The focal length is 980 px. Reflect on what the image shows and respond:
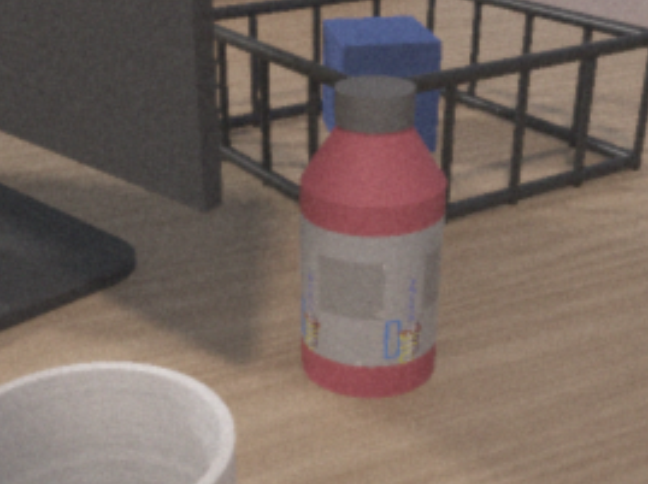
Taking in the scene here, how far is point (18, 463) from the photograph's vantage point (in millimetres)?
245

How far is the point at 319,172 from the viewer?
367mm

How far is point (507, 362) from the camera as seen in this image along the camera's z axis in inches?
16.32

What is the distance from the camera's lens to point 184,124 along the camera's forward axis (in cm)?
29.7

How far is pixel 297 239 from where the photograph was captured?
529 millimetres
